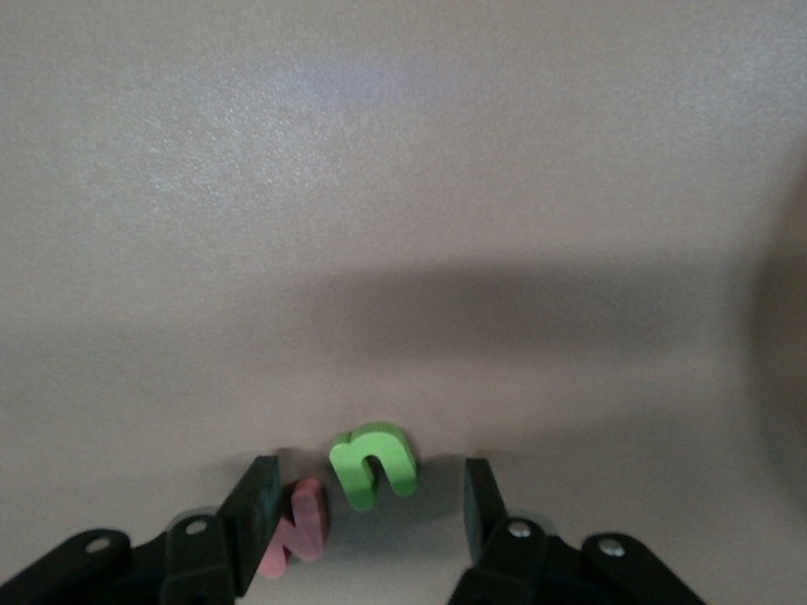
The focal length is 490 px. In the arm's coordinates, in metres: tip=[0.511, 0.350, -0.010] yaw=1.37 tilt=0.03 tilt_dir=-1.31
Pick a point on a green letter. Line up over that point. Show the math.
Green letter: pixel (375, 441)
Spot straight below the gripper: (374, 482)
Offset right in the picture ≈ 0.001 m
Offset up in the picture ≈ 0.019 m
Picture right, in the arm's axes = (cos(yaw), sin(yaw)) = (cos(1.37), sin(1.37)) = (0.199, 0.980)
Picture up, in the arm's axes = (-sin(yaw), cos(yaw)) = (-0.980, 0.199)
Move = offset right × picture right + offset up × picture up = 0.001 × (0.199, 0.980) + 0.019 × (-0.980, 0.199) = (-0.018, 0.005) m
New position = tip + move = (0.511, 0.350) + (-0.018, 0.005) = (0.493, 0.355) m
Length of the move = √((-0.018)² + 0.005²) = 0.019 m
Already lined up (within 0.02 m)? 0.019 < 0.02, so yes
